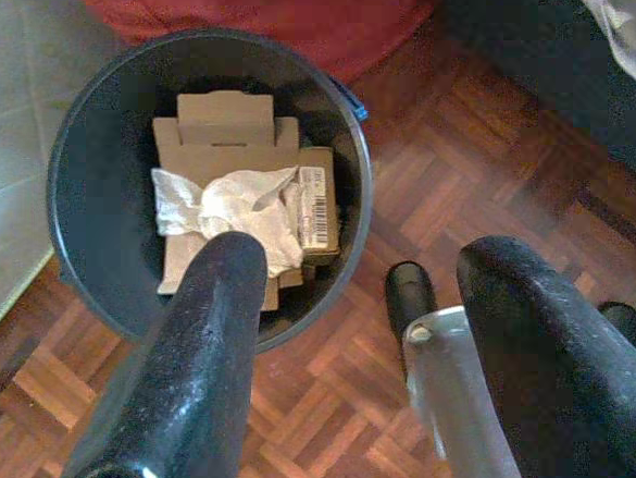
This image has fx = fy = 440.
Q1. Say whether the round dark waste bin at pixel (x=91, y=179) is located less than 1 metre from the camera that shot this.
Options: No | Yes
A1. Yes

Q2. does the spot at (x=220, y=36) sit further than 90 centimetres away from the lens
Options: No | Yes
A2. No

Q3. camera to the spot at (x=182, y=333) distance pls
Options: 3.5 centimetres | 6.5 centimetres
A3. 6.5 centimetres

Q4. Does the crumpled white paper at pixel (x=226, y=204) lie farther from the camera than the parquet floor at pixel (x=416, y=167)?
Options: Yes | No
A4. No

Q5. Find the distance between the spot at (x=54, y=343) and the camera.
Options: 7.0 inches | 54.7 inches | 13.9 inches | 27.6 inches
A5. 27.6 inches

